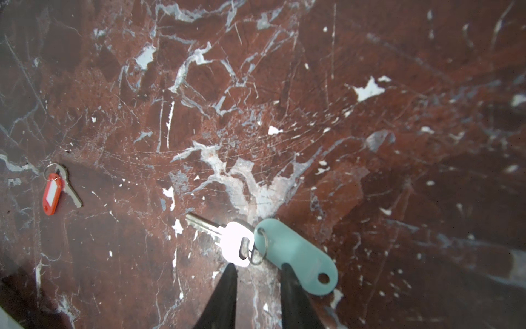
Question: Is the hand placed to the left of the red-tagged key at (53,186)? Return JSON.
Answer: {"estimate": false}

Question: the move from the silver key at (63,172) to the red-tagged key at (53,186) in camera left/right, up/down, forward/back? I need it in centimeters. Count right and up and forward as positive. Return JSON.
Answer: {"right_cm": -1.5, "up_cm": -1.4, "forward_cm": 0.5}

